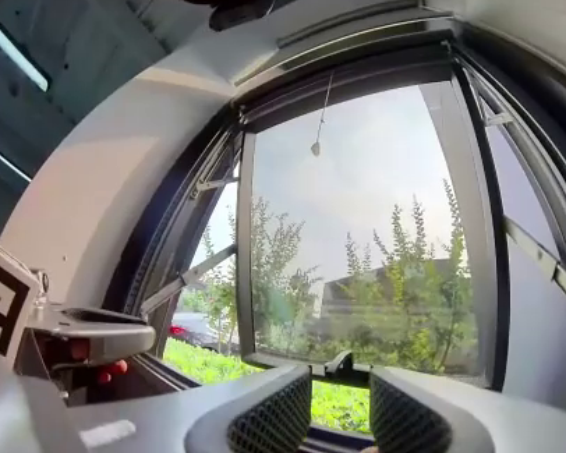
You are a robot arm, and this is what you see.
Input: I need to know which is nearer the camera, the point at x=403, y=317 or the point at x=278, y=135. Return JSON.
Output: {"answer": "point at x=403, y=317"}
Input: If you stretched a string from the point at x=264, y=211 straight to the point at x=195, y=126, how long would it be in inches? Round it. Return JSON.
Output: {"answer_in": 13}
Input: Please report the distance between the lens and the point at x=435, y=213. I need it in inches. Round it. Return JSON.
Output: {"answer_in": 15}
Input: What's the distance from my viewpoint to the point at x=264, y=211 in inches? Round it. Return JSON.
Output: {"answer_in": 26}
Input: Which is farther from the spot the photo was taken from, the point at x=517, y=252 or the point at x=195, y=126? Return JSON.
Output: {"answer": "point at x=195, y=126"}
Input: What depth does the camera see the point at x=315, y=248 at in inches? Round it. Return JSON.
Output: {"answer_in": 21}
